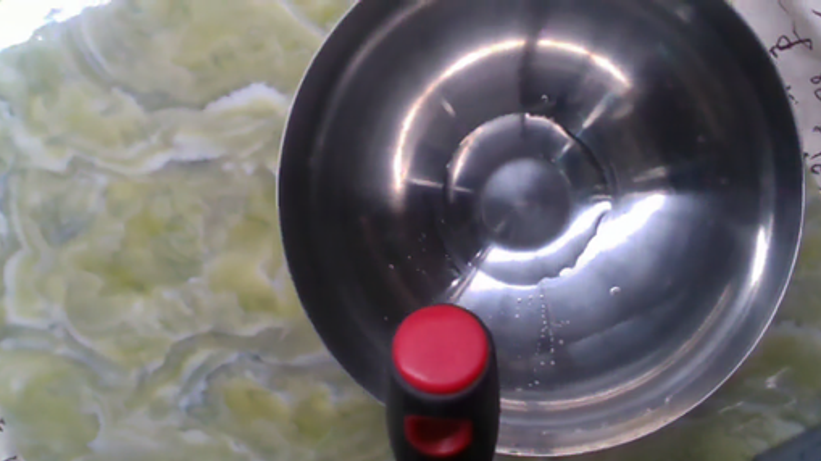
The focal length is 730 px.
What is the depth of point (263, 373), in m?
0.537
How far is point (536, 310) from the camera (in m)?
0.505
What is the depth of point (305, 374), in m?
0.536
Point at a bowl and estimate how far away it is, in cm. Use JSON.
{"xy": [541, 171], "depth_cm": 50.4}
